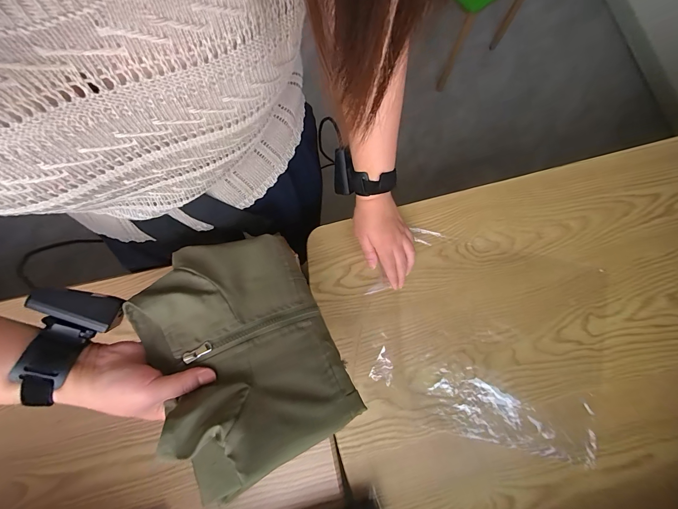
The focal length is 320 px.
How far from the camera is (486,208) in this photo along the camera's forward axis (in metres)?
0.547

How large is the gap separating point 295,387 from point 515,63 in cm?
184.8

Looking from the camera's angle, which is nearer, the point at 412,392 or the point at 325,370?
the point at 325,370

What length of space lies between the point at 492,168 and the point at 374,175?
1344mm

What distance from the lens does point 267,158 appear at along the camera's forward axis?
0.371 m

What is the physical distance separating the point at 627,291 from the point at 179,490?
0.751 m

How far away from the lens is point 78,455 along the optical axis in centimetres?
46.2

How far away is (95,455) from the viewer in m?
0.458

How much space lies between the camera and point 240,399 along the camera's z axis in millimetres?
294

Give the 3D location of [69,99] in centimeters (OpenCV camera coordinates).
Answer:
(-12.7, -7.3, 14.9)

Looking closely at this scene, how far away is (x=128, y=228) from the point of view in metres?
0.366

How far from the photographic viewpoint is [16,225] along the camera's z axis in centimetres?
134.3

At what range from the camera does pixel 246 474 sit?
0.257m

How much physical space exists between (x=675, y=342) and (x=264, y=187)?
2.233ft

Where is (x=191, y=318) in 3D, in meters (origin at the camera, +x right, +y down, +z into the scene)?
(-0.151, 0.065, 0.323)

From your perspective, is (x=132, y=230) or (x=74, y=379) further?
(x=132, y=230)

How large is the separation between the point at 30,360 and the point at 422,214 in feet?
1.663

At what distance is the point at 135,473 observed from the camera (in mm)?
476

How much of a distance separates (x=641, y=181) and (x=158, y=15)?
754 mm

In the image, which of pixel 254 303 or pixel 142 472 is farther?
pixel 142 472

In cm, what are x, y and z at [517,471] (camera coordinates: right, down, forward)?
(26.2, 31.7, 46.3)

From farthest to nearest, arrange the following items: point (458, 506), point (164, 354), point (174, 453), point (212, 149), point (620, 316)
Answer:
point (620, 316) → point (458, 506) → point (164, 354) → point (174, 453) → point (212, 149)

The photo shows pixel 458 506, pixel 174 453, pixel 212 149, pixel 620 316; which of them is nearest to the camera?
pixel 212 149
